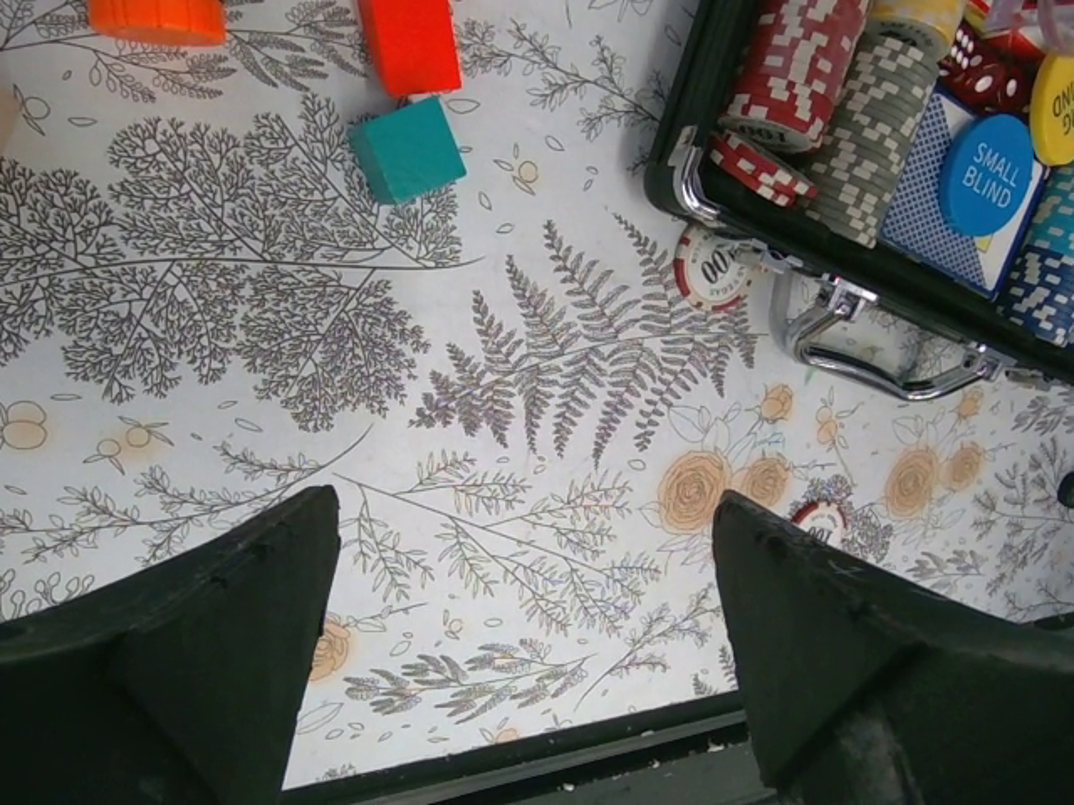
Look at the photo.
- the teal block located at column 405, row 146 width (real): 1.1 in.
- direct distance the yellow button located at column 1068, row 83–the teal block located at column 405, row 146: 11.4 in.
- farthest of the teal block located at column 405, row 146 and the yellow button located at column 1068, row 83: The yellow button.
